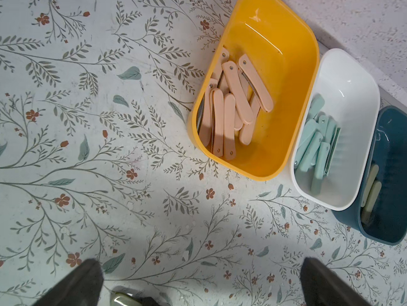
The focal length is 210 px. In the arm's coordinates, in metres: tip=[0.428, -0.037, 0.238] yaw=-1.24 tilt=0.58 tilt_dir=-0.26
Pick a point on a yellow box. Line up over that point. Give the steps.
Yellow box: at (278, 37)
Going straight down, the gripper lands at: (152, 188)
Gap right in the picture ≈ 0.211 m
Gap up in the picture ≈ 0.234 m
Picture right, in the arm's axes = (cos(yaw), sin(yaw)) = (cos(-1.24), sin(-1.24)) = (0.325, -0.946)
Picture up, in the arm's axes = (-sin(yaw), cos(yaw)) = (0.946, 0.325)
Move = gap right × picture right + gap up × picture up = 0.211 × (0.325, -0.946) + 0.234 × (0.946, 0.325) = (0.290, -0.124) m
Goal = tip + move = (0.428, -0.037) + (0.290, -0.124) = (0.718, -0.161) m
Length of the move = √(0.290² + (-0.124)²) = 0.315 m
Already lined up (within 0.02 m)? 0.315 ≥ 0.02, so no
